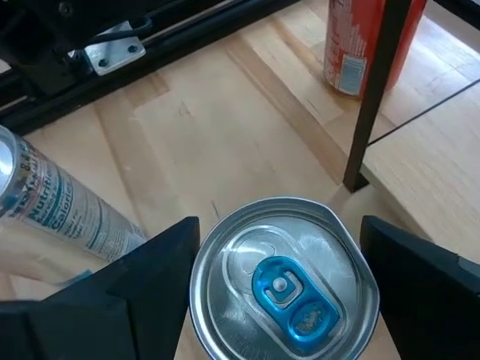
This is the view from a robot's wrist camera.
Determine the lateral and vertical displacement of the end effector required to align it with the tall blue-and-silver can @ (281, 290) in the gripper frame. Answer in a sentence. You point straight at the tall blue-and-silver can @ (281, 290) after moving 0.3 cm left and 1.0 cm down.
